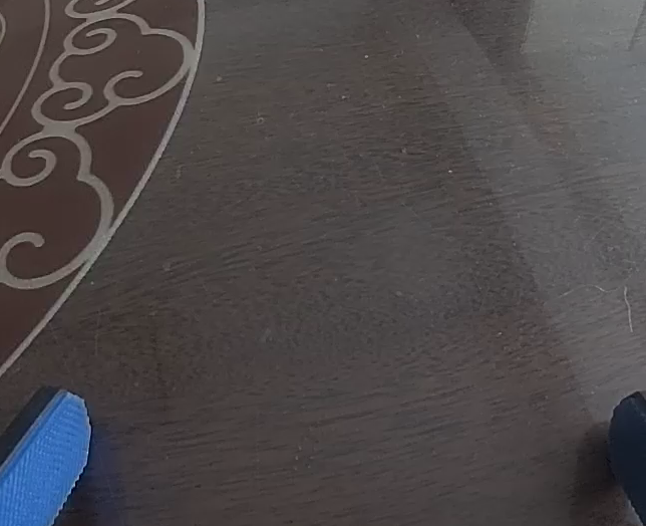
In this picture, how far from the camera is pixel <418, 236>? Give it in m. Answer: 0.138
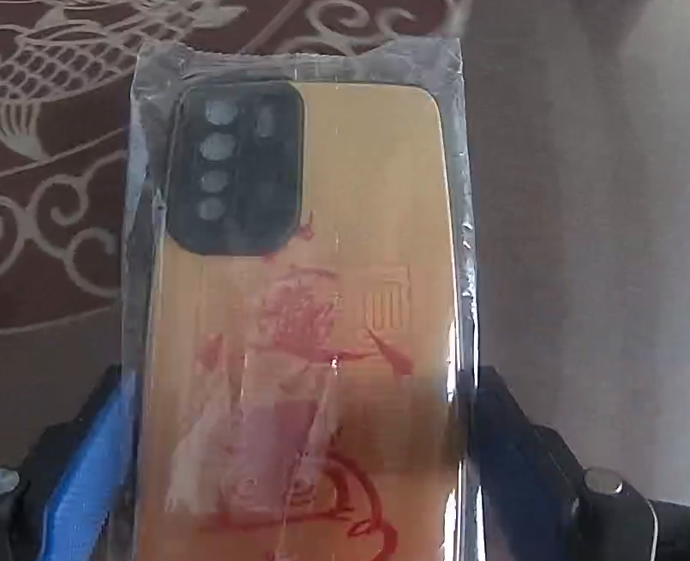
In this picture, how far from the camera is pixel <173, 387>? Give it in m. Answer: 0.097
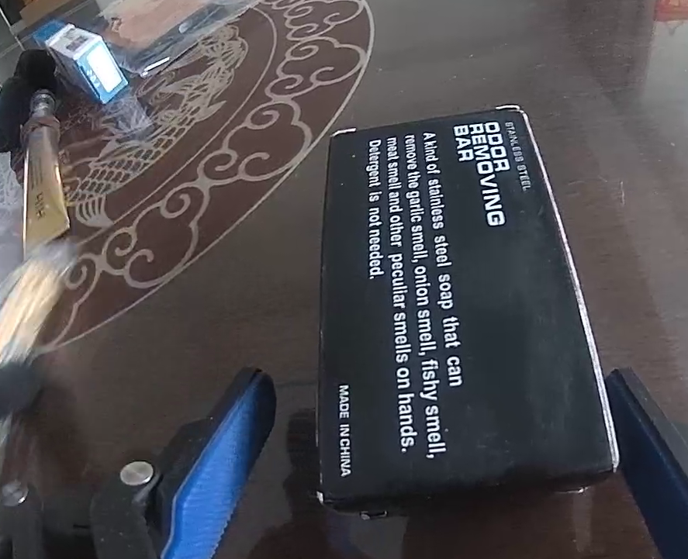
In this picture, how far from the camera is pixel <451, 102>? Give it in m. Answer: 0.182
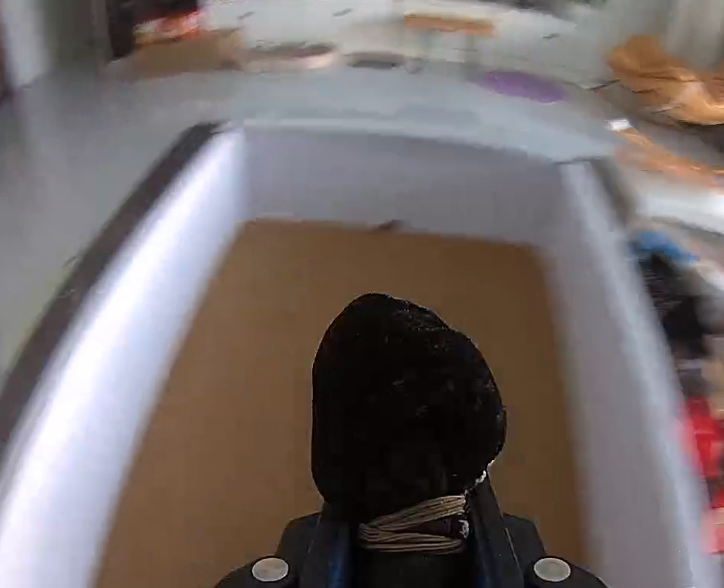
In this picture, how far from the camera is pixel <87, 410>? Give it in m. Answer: 0.229
